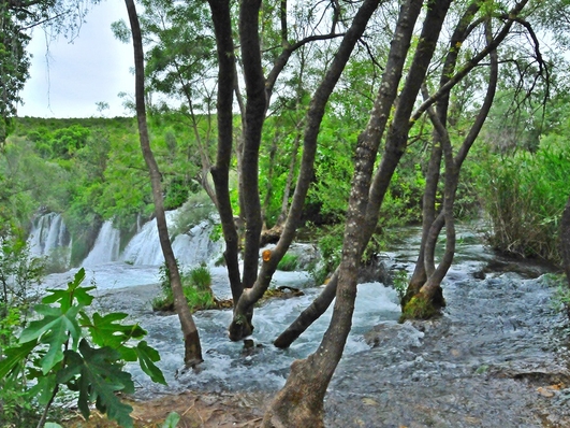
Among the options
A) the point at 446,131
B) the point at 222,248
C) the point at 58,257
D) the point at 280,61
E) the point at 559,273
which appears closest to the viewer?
the point at 280,61

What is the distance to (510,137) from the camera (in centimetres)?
1262

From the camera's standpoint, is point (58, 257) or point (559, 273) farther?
point (58, 257)

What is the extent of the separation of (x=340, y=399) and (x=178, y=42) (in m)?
8.17

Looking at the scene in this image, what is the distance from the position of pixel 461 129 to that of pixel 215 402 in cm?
696

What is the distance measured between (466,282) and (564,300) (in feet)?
11.9

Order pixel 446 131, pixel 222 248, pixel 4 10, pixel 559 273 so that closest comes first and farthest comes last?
pixel 4 10 → pixel 446 131 → pixel 559 273 → pixel 222 248

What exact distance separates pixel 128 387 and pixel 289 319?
6182mm

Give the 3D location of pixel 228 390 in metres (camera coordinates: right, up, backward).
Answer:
(-0.57, -1.75, -4.81)

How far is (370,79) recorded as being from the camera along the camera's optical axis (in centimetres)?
861

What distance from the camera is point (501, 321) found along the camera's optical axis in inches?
271

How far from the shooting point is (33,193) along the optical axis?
2326 centimetres

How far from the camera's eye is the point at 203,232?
54.4ft

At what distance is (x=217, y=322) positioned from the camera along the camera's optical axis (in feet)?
25.5

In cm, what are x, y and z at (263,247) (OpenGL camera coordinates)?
(-64, -100, -1436)

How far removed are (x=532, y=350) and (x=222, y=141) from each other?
162 inches

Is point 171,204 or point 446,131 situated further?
point 171,204

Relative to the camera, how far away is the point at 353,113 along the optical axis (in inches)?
498

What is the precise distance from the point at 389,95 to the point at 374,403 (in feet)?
8.59

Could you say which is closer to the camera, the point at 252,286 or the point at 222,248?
the point at 252,286

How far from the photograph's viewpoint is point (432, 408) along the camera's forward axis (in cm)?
409

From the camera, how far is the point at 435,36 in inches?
154

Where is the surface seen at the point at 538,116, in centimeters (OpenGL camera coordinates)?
(680, 261, -1305)
